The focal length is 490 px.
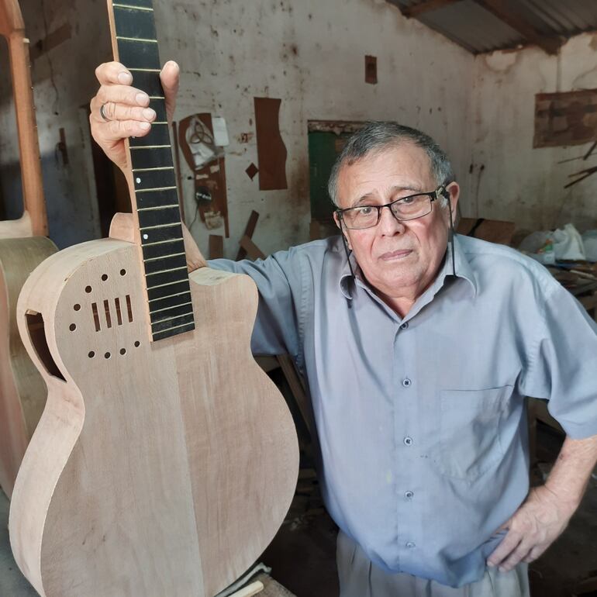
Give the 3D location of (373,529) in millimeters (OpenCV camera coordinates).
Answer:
(173, 534, 1121)

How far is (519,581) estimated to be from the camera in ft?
4.04

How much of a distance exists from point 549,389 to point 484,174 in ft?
17.6

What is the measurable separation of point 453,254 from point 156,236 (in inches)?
25.7

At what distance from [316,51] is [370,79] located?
0.69m

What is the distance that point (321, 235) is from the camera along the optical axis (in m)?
3.96

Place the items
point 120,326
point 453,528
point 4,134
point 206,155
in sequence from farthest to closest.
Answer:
point 4,134, point 206,155, point 453,528, point 120,326

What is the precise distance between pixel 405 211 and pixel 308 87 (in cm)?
327

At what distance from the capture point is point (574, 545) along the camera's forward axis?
2564mm

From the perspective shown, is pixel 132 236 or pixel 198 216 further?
pixel 198 216

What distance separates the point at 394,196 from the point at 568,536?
2534mm

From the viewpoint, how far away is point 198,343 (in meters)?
0.80

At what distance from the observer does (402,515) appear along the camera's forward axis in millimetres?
1094

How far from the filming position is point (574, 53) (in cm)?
508

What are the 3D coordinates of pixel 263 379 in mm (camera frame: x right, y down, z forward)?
(-65, 150, 898)

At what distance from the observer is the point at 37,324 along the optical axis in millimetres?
790

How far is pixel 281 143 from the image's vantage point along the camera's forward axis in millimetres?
3807

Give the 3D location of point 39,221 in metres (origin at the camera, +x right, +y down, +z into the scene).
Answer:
(-0.59, -0.17, 1.10)

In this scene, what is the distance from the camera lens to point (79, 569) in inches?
28.2

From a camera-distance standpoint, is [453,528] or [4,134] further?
[4,134]

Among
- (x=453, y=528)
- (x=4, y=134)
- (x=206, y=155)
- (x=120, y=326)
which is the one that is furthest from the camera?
(x=4, y=134)

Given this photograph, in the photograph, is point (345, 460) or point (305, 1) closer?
point (345, 460)

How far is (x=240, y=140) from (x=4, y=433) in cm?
286
